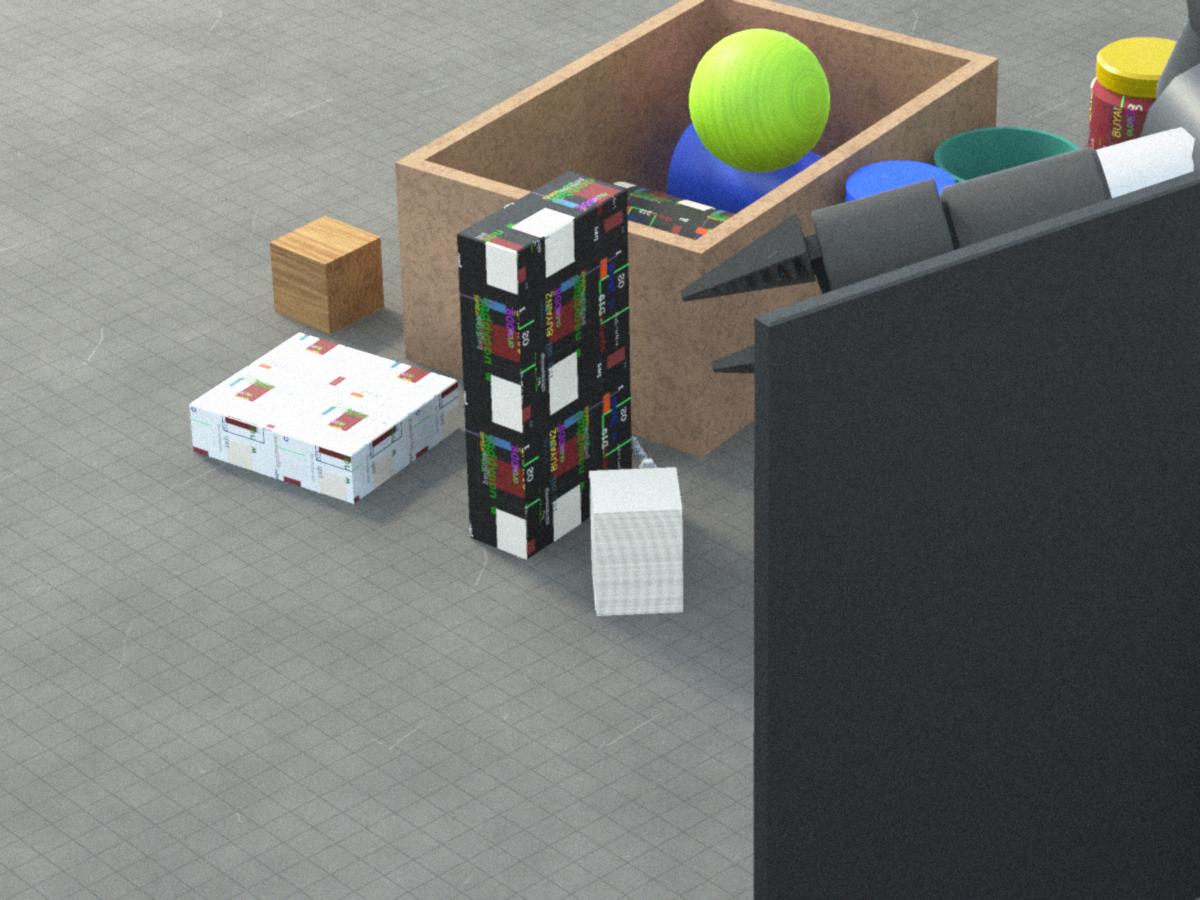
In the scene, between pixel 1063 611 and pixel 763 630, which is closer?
pixel 763 630

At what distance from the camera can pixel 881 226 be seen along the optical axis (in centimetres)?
164.0

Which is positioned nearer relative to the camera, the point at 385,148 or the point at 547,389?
the point at 547,389

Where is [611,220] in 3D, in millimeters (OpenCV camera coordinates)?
(6, -114, 1769)

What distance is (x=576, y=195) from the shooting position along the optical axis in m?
1.77

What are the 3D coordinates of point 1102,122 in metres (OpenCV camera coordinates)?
(0.287, -0.187, 2.041)

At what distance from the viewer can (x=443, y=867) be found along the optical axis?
5.160ft

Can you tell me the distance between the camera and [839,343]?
1160 millimetres

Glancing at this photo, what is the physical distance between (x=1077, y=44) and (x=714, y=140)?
0.47 metres

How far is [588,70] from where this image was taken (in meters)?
2.04

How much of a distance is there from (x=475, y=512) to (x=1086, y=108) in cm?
64.0

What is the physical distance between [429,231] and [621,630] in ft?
0.99

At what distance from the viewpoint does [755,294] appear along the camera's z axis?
1.88 m

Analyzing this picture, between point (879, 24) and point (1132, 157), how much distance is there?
0.75 metres

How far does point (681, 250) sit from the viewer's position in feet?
6.02

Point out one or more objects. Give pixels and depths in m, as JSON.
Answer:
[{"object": "cube", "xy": [327, 274], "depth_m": 1.999}]

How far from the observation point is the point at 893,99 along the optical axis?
2.08 metres

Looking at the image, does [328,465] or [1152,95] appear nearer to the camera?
[328,465]
